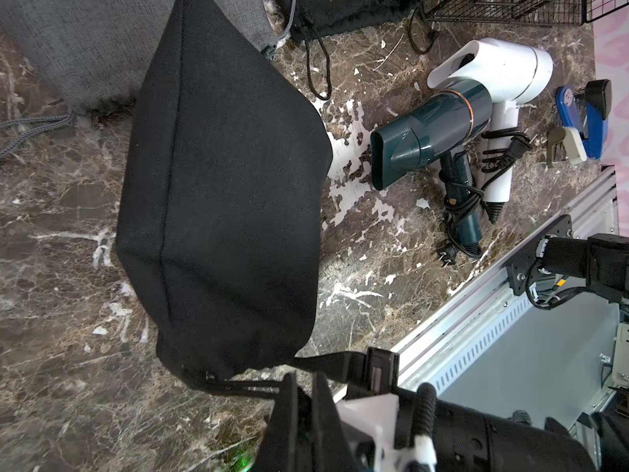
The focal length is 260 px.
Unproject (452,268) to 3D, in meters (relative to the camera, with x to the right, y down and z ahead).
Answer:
(0.215, 0.048, 0.425)

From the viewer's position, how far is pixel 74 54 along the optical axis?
0.18 metres

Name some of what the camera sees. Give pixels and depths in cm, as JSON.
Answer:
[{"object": "bulging black fabric drawstring pouch", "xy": [228, 183], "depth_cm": 16.0}]

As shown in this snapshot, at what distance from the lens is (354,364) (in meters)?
0.19

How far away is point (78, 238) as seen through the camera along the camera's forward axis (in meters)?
0.21

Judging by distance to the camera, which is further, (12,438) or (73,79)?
(12,438)

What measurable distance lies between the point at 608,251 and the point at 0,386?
73.3cm

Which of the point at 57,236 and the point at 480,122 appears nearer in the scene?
the point at 57,236

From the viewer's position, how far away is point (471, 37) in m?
0.39

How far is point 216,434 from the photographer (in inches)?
11.21

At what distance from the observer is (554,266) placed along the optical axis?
488 mm

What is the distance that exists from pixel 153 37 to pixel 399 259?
0.35 m

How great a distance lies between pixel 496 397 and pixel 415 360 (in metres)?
0.24

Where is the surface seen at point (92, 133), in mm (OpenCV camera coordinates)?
(-185, -80, 211)

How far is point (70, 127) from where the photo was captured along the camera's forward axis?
0.20 metres

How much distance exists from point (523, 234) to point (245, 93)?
1.817 ft

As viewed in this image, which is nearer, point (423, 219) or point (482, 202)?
point (423, 219)

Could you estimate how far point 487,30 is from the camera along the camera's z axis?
404 mm
